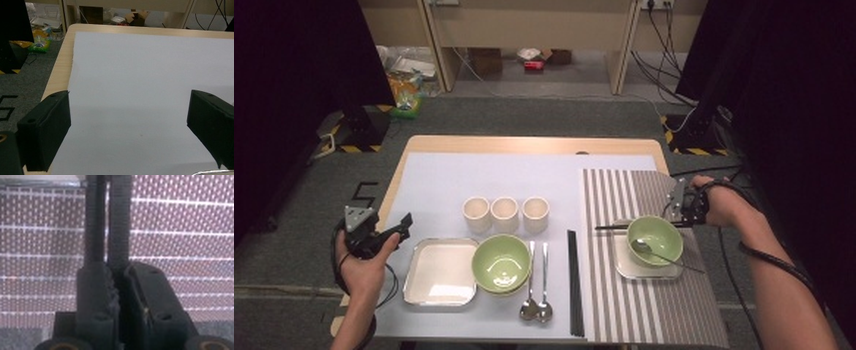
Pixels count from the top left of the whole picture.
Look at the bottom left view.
Of the two, point (x=159, y=237) and point (x=184, y=290), the one nearest the camera is point (x=159, y=237).
Looking through the camera, point (x=65, y=180) is about 0.106 m away.
Seen from the camera, point (x=49, y=274) lies at a depth of 0.147 m.
Along the camera's viewing axis, point (x=142, y=295) is 0.088 m out.
The estimated depth of point (x=84, y=322) from the camera is 0.078 m.
